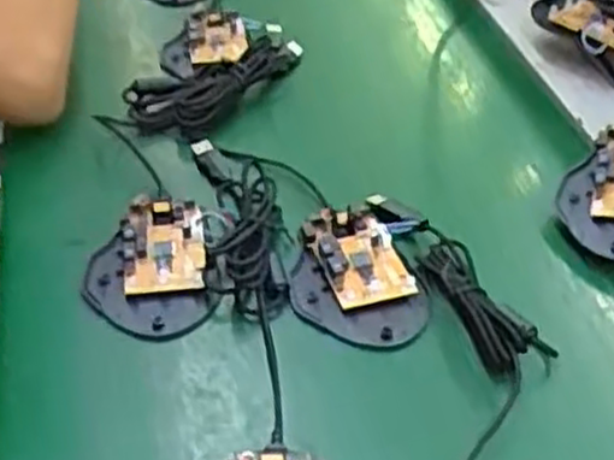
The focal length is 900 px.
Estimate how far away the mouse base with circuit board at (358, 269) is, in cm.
51.3
